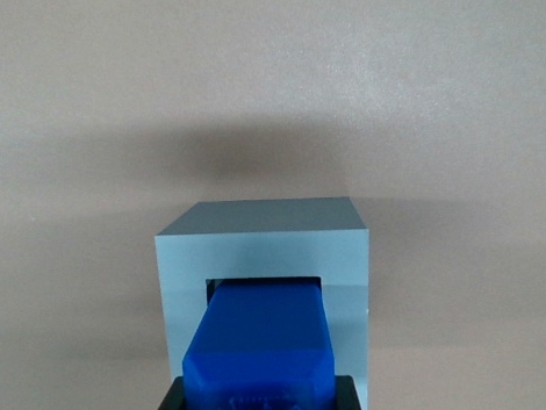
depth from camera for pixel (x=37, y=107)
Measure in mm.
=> approx. 265 millimetres
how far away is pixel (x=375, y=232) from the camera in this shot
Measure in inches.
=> approx. 10.5 inches
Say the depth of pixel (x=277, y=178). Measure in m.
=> approx. 0.264 metres
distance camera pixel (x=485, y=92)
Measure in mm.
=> approx. 247 millimetres
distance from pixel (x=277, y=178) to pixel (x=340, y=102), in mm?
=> approx. 56 millimetres
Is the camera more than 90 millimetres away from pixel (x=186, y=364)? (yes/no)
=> yes
